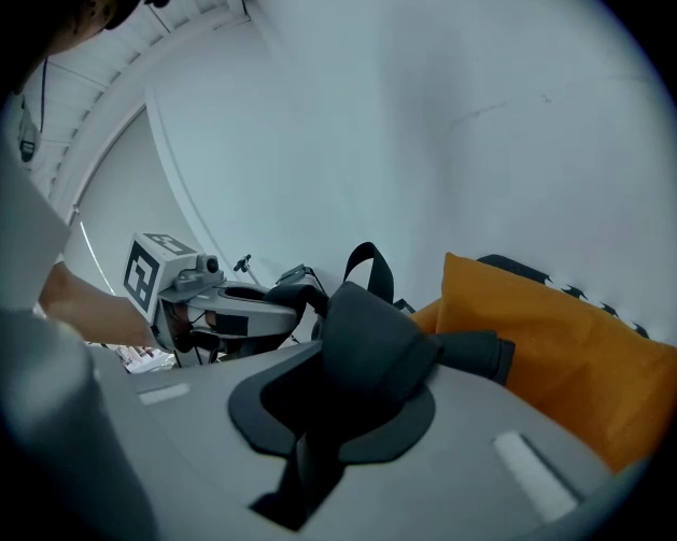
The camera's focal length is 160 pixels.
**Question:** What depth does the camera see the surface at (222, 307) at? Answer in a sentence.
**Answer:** Relative to the camera, the surface at (222, 307) sits at a depth of 11.9 cm.

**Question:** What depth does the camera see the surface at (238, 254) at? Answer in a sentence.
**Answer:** Relative to the camera, the surface at (238, 254) sits at a depth of 104.6 cm.

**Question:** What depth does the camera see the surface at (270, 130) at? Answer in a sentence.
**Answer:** Relative to the camera, the surface at (270, 130) sits at a depth of 78.6 cm.

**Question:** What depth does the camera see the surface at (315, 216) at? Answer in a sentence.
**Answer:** Relative to the camera, the surface at (315, 216) sits at a depth of 104.9 cm.

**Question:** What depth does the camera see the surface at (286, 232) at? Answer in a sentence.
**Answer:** Relative to the camera, the surface at (286, 232) sits at a depth of 105.5 cm.

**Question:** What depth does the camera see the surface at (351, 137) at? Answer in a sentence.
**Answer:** Relative to the camera, the surface at (351, 137) sits at a depth of 75.3 cm.

